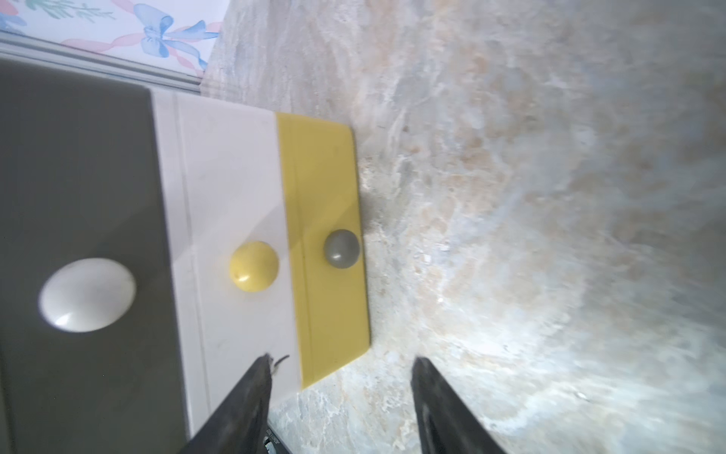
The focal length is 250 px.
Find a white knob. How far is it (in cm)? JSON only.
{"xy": [89, 292], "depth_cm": 11.3}
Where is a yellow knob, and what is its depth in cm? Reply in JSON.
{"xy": [255, 262], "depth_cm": 15.4}
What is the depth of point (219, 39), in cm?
52.2
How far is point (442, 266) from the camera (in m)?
0.177
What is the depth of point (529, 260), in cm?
13.7
